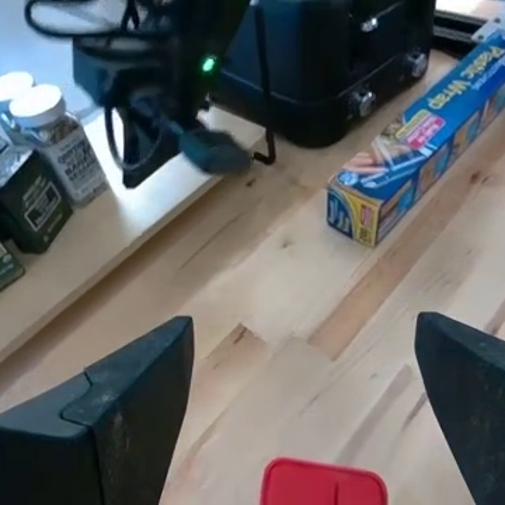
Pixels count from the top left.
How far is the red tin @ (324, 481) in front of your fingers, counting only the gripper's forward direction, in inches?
3.5 in.
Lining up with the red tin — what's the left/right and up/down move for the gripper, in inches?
Right by 1.0 in, down by 5.5 in.
